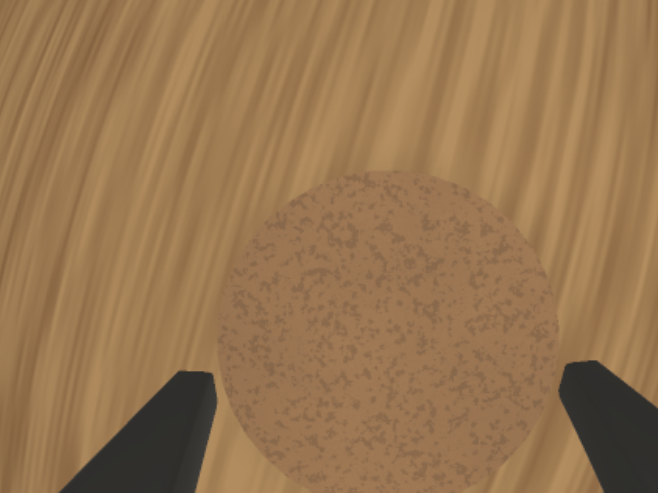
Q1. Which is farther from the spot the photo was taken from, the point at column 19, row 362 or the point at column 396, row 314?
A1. the point at column 19, row 362

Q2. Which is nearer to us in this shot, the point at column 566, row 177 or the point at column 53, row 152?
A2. the point at column 566, row 177

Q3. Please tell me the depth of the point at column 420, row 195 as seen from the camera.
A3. approx. 145 millimetres

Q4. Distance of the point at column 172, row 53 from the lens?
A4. approx. 165 millimetres

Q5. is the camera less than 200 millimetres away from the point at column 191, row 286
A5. yep

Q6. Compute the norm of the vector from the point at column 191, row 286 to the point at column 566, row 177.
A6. approx. 120 millimetres

